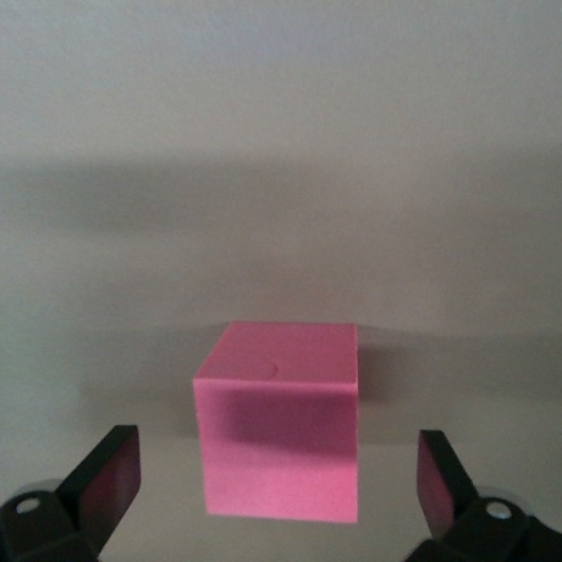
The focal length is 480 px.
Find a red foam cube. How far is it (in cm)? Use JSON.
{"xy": [276, 435], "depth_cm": 16.6}
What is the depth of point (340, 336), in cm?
20.4
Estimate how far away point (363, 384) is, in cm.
23.2
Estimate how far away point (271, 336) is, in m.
0.204
